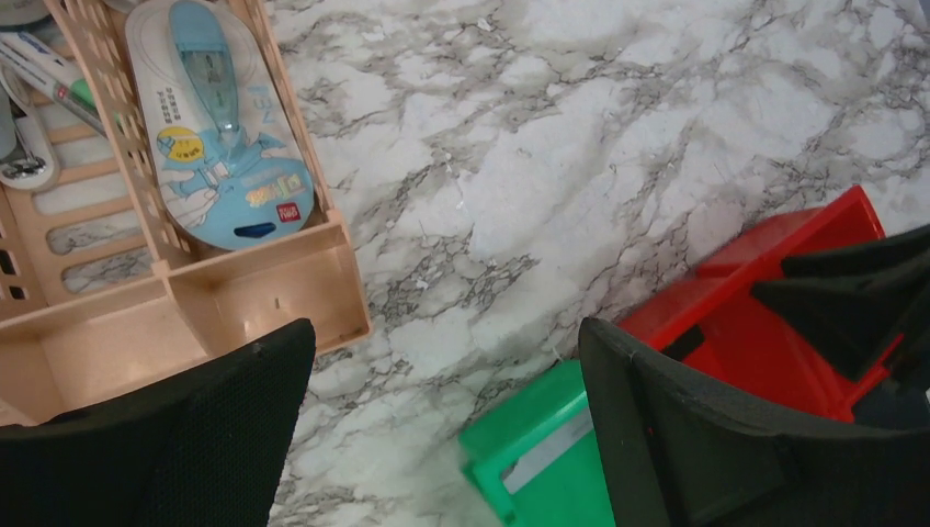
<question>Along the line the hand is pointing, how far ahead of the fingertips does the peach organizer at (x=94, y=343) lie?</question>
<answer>5.2 cm ahead.</answer>
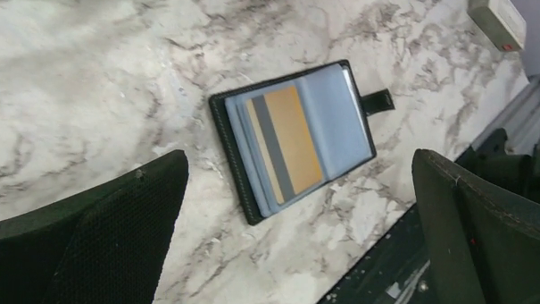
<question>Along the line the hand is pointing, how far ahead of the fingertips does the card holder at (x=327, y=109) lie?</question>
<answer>14.6 cm ahead.</answer>
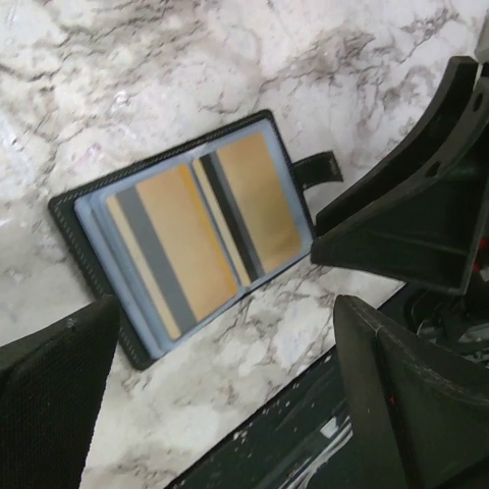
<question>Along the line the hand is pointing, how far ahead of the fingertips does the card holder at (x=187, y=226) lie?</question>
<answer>9.1 cm ahead.</answer>
